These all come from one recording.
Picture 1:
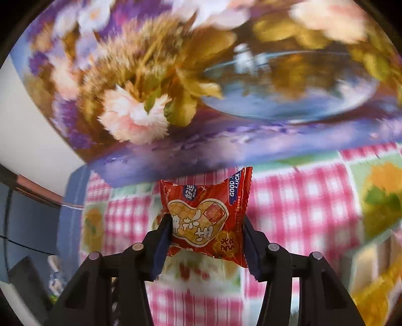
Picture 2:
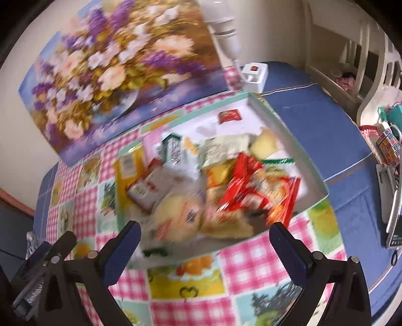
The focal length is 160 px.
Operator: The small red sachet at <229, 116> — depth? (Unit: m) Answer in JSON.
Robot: {"estimate_m": 0.264}
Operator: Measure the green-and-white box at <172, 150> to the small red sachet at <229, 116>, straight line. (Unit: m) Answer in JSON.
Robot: {"estimate_m": 0.129}
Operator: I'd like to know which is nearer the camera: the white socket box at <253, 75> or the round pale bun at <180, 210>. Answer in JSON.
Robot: {"estimate": "round pale bun"}
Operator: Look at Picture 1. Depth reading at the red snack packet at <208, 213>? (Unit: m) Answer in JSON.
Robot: {"estimate_m": 0.098}
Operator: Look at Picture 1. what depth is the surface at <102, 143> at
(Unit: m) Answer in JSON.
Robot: {"estimate_m": 0.163}
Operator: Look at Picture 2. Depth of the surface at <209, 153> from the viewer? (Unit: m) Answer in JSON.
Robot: {"estimate_m": 0.227}
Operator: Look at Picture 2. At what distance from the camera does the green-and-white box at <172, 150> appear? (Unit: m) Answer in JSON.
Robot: {"estimate_m": 0.208}
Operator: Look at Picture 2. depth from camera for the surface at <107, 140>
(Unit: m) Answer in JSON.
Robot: {"estimate_m": 0.369}
